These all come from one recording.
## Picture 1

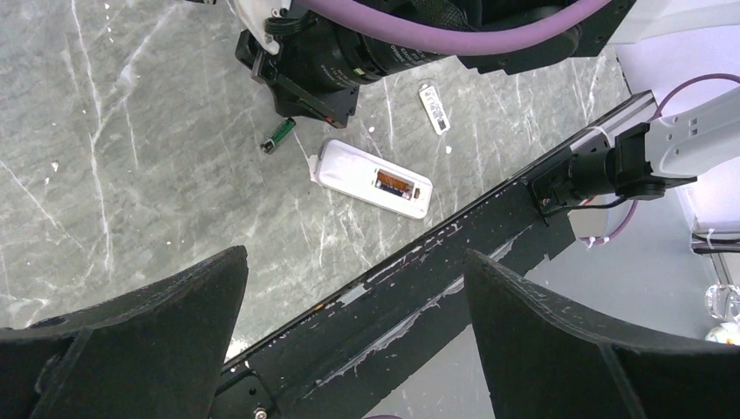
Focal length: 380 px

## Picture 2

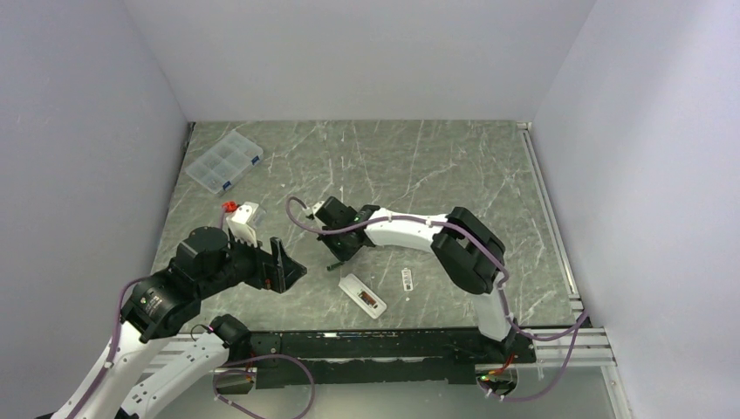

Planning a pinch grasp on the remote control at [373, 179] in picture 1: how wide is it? About 4.9 cm.
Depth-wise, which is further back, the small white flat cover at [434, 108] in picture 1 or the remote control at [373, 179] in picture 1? The small white flat cover.
